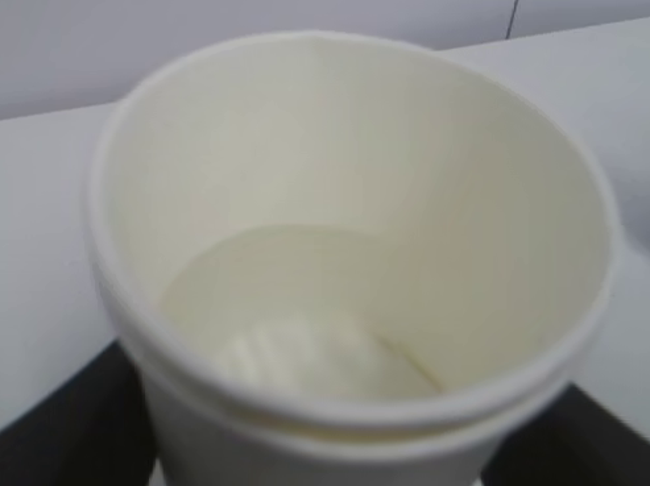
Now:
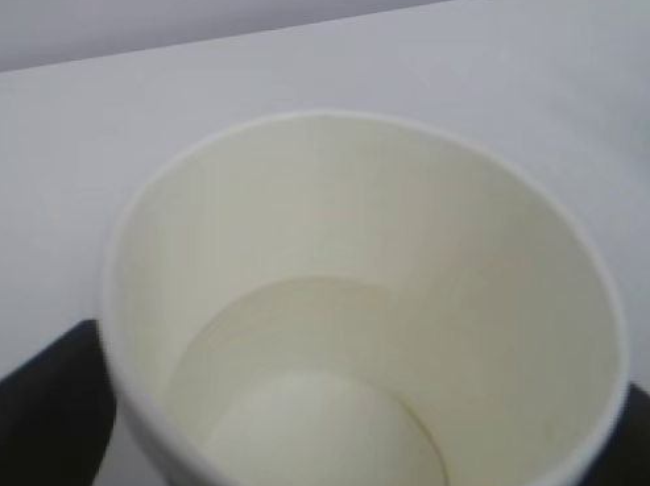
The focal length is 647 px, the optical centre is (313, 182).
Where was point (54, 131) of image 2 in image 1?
[19, 184]
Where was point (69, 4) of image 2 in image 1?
[40, 58]
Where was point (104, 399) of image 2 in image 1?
on the gripper
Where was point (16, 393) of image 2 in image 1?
on the gripper
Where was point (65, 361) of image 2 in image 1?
on the gripper
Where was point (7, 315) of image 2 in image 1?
out of view
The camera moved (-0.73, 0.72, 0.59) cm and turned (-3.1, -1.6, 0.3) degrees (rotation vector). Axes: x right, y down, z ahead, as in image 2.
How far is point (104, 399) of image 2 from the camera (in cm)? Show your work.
In image 1: it moves with the camera, so can't triangulate
Depth ≈ 11.4 cm
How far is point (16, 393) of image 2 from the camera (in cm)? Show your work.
In image 1: it moves with the camera, so can't triangulate
Depth ≈ 9.0 cm
